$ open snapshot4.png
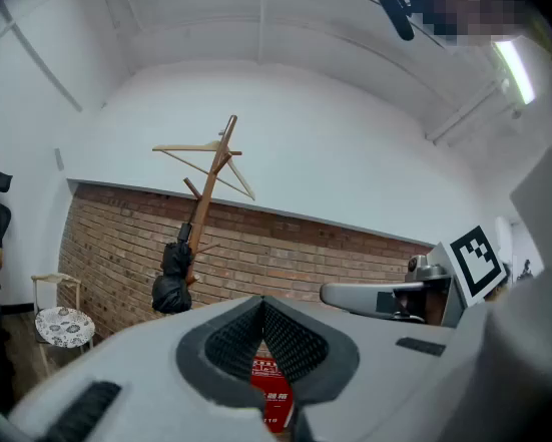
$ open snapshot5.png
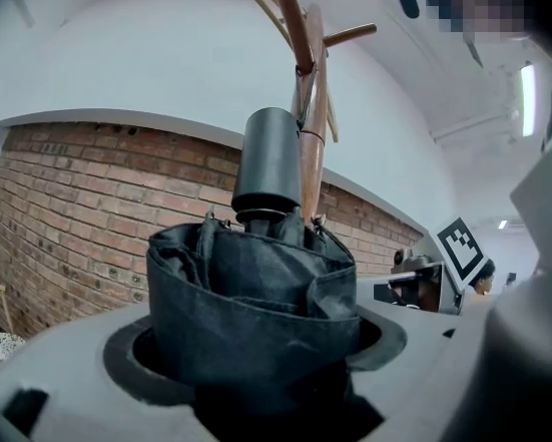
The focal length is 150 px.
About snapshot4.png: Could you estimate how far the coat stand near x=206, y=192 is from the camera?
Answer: 474 mm
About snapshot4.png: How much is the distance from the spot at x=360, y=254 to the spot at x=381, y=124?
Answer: 1181 mm
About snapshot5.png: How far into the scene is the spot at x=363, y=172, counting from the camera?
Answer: 598 mm
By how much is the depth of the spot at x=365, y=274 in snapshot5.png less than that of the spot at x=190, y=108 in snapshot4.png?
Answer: 129 mm
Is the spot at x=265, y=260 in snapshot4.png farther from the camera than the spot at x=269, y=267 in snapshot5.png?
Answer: Yes
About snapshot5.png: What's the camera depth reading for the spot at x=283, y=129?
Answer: 106 mm
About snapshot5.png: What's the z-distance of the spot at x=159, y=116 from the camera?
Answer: 317 mm
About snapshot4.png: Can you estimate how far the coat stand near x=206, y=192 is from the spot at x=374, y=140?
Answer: 1321 mm
